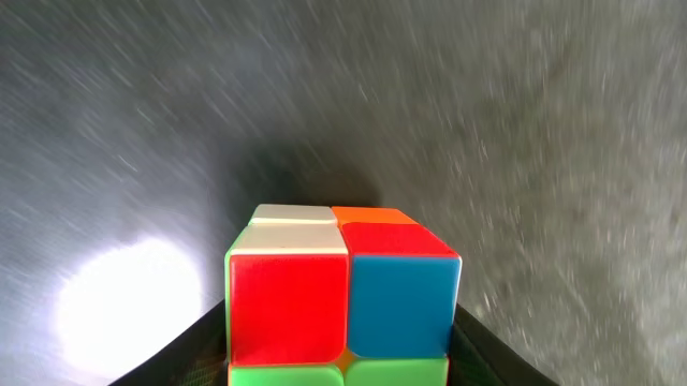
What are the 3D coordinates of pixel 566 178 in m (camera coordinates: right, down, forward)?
(0.103, -0.008, 0.160)

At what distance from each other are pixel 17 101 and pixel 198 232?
0.070 m

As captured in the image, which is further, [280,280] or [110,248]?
[110,248]

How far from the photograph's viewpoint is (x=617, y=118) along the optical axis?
0.538 feet

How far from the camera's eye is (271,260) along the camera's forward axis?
0.230 ft

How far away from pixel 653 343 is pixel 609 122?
0.377 ft

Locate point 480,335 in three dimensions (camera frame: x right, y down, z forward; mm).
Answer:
(29, 29, 72)

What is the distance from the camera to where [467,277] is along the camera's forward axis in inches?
5.98

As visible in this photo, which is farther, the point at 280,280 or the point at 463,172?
the point at 463,172

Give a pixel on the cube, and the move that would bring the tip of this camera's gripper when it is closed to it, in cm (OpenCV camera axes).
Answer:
[344, 290], offset (0.0, -1.1, -2.7)

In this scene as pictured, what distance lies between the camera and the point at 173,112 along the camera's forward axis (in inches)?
4.83

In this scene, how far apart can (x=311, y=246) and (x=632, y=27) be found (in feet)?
0.620

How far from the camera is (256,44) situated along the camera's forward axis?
0.417 ft

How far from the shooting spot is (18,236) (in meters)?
0.115

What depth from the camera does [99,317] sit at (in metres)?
0.121

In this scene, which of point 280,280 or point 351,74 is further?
point 351,74

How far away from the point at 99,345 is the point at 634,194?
9.37 inches

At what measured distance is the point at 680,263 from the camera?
0.178m
